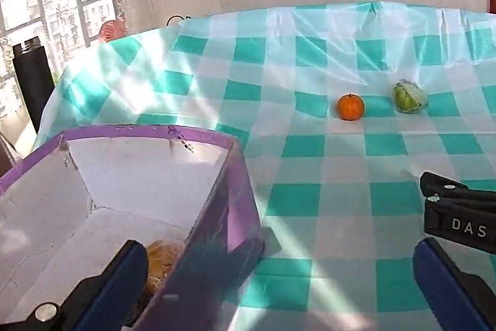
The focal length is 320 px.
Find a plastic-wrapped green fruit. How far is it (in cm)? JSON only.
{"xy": [410, 97], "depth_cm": 48.2}
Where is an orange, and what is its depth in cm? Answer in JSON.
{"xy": [351, 107], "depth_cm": 49.3}
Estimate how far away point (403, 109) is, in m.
0.499
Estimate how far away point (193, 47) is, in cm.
56.8
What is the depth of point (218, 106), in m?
0.475
